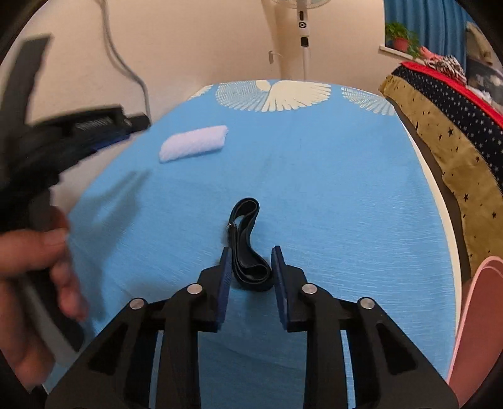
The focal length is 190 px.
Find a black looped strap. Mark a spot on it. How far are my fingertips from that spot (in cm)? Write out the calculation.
Where the fingertips would meet: pixel (252, 259), depth ≈ 12.9 cm
Black looped strap: pixel (247, 249), depth ≈ 12.7 cm
Forward = object depth - fingertip depth = 12.7 - 12.9 = -0.2 cm
Right of the fingertips ≈ -0.4 cm
Down from the fingertips ≈ -0.8 cm
Straight-line distance = sqrt(forward^2 + right^2 + down^2) = sqrt((-0.2)^2 + (-0.4)^2 + (-0.8)^2) = 0.9 cm
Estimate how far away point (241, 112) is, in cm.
31.7
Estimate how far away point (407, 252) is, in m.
0.115
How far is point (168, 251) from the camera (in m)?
0.150
